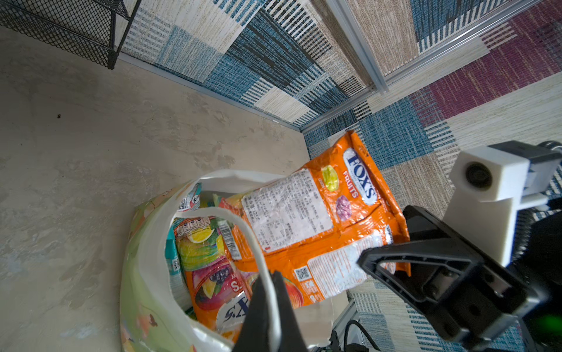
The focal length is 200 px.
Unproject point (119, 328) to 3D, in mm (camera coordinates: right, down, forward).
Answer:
(-217, 214, 283)

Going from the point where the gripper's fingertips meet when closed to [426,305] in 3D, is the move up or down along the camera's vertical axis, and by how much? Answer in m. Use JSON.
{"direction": "down", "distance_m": 0.059}

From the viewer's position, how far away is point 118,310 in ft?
0.95

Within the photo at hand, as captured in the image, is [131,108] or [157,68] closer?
[131,108]

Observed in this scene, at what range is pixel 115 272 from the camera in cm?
30.1

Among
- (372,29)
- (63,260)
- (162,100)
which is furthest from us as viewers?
(372,29)

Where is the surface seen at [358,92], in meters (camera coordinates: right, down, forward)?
(0.372, -0.307, 0.829)

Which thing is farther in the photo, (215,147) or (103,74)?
(215,147)

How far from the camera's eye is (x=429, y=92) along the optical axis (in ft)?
2.26

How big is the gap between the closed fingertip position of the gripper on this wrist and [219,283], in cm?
16.2

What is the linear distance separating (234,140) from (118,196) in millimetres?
324

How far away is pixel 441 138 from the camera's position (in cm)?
66.2

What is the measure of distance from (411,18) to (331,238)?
677 mm

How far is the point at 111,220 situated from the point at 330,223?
0.35 metres

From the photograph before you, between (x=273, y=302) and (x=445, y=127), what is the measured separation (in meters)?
0.85

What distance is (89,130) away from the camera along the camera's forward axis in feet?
1.10

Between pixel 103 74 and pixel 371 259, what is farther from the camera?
pixel 103 74

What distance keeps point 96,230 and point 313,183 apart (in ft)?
1.12

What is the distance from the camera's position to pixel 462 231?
0.596 ft

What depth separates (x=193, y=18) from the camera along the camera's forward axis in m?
0.42

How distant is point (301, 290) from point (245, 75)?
0.58 metres

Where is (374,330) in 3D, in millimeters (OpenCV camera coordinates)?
(403, 576, 757)

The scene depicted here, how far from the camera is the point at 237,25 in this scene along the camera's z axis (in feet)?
1.51

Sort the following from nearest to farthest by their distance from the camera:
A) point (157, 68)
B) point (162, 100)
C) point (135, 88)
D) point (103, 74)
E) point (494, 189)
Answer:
1. point (494, 189)
2. point (103, 74)
3. point (135, 88)
4. point (162, 100)
5. point (157, 68)

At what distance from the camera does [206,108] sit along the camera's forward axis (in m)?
0.55

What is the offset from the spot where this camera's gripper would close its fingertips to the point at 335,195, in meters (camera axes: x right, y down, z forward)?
(0.055, -0.031, 0.072)

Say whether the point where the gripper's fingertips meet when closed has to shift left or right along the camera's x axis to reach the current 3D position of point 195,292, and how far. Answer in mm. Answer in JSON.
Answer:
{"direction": "left", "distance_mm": 84}
